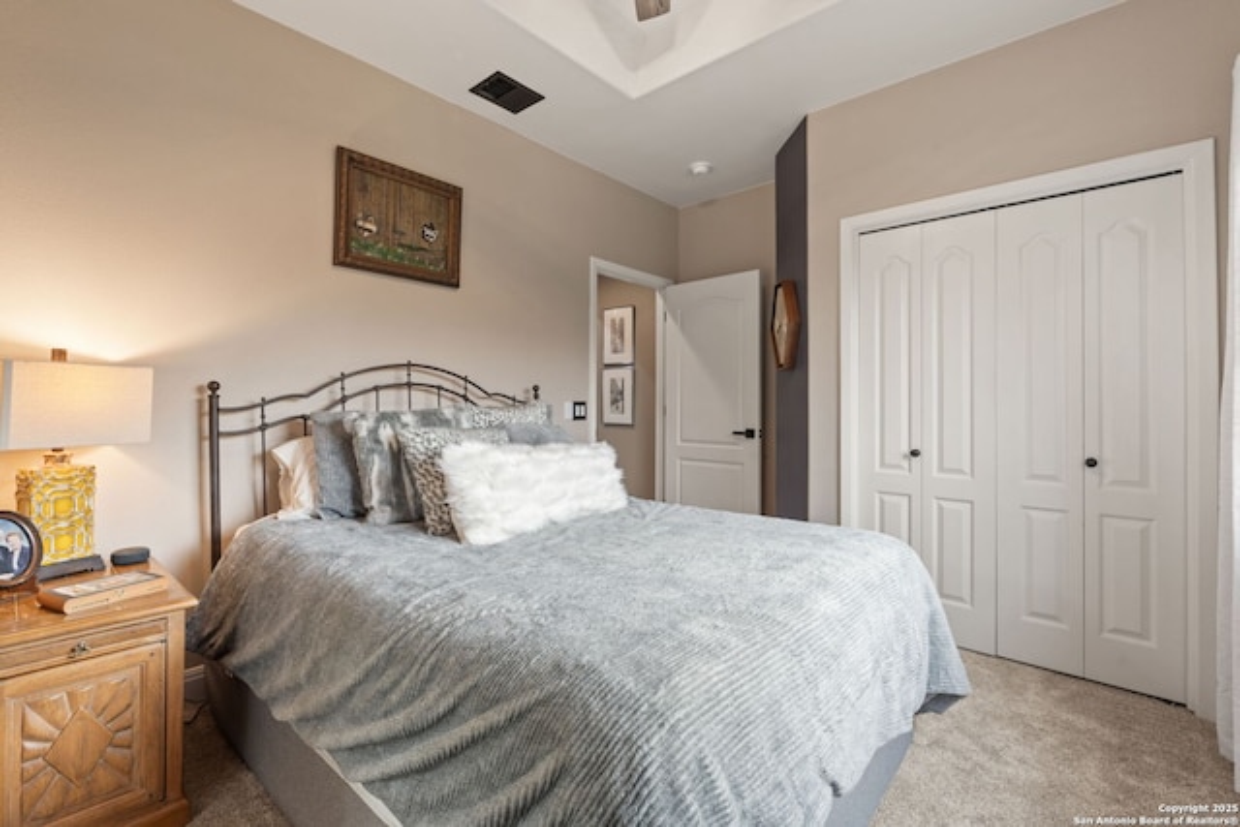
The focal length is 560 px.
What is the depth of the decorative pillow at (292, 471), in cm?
218.4
